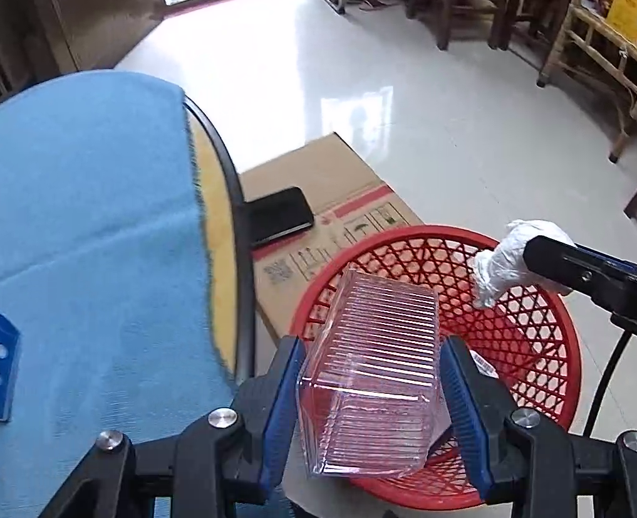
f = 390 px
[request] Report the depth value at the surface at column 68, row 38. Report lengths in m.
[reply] 1.304 m.
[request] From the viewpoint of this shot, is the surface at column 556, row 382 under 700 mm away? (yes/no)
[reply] Yes.
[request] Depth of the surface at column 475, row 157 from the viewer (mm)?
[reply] 1149 mm.
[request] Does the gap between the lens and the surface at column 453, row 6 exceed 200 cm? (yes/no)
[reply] No.
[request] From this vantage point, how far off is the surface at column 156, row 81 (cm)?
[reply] 43.0 cm.
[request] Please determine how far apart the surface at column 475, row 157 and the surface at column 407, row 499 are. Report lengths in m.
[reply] 1.147 m.
